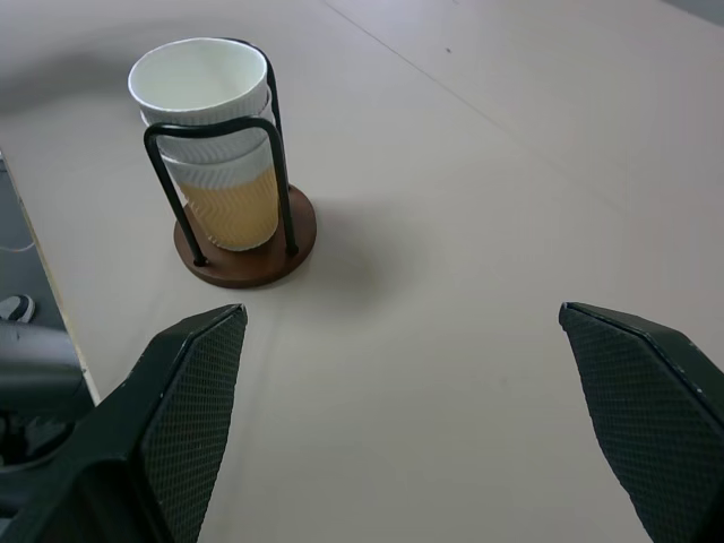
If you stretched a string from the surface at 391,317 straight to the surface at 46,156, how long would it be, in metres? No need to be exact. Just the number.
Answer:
0.33
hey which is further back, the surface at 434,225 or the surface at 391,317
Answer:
surface at 434,225
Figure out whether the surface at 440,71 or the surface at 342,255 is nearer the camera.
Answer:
surface at 342,255
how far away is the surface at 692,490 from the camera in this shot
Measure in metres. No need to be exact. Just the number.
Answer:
0.06
